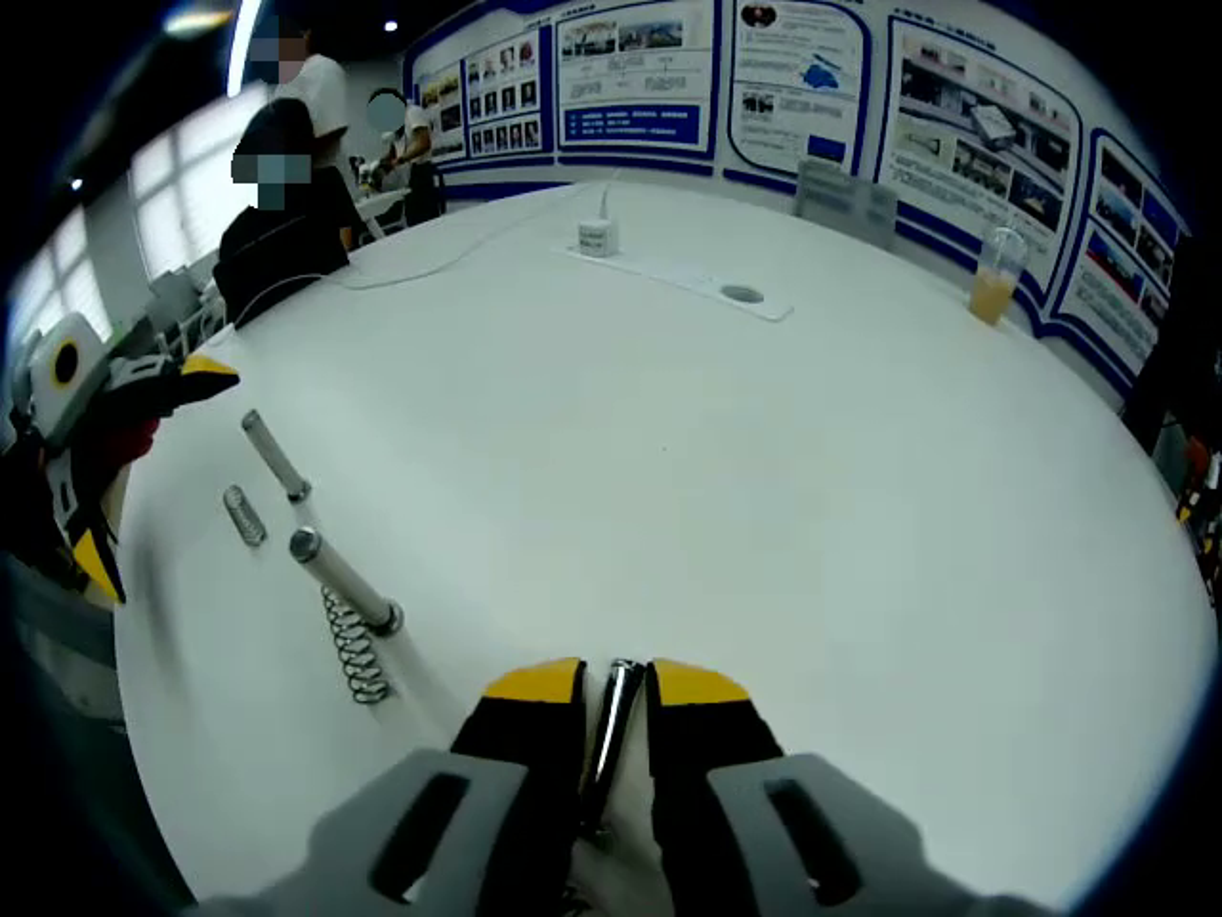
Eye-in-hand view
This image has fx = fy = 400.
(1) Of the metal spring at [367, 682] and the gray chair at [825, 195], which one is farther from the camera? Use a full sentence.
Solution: Between the metal spring at [367, 682] and the gray chair at [825, 195], the one that lies farther from the camera is the gray chair.
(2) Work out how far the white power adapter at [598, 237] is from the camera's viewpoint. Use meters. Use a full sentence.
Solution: From the lens, the white power adapter at [598, 237] is about 0.368 m away.
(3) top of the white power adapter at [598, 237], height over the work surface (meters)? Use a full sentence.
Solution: Measured up from the work surface, the highest point of the white power adapter at [598, 237] is at 0.041 m.
